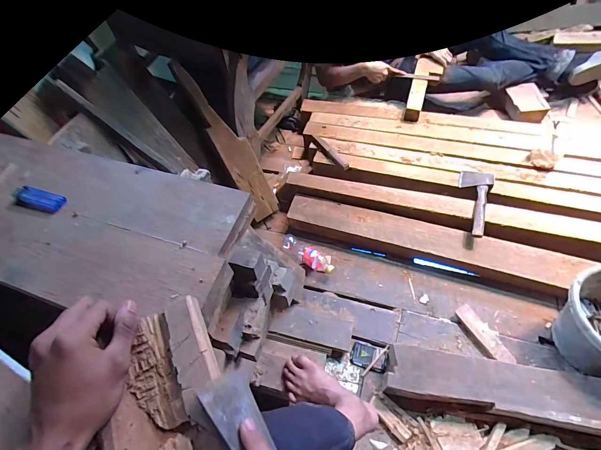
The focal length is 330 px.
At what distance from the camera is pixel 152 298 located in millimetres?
376

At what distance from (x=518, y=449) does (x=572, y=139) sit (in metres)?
1.009

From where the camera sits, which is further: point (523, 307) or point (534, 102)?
point (534, 102)

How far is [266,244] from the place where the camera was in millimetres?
954

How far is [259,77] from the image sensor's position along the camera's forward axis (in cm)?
112.8

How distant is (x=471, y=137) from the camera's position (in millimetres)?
1299

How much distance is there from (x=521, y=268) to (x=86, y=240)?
1149 millimetres

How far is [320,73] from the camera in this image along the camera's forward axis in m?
1.458

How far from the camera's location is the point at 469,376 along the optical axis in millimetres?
858

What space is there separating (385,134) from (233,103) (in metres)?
0.603

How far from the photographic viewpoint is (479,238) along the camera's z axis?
1083mm

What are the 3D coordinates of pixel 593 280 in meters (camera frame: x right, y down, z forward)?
(0.826, 0.157, 0.943)

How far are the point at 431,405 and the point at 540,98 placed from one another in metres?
1.324

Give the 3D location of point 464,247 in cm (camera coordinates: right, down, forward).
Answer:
(53.3, 7.4, 108.8)

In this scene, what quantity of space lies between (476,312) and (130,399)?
1.015 metres

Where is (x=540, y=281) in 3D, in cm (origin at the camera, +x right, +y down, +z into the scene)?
(73.5, 17.2, 102.5)

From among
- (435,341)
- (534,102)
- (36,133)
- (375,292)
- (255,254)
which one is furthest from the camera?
(534,102)

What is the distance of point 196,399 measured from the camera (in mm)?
298

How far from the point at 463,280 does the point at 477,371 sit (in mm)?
316

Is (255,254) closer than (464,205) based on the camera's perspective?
Yes

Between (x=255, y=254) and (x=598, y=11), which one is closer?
(x=255, y=254)

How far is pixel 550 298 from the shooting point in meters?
1.046

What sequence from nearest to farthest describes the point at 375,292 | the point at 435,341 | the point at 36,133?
the point at 36,133 < the point at 435,341 < the point at 375,292
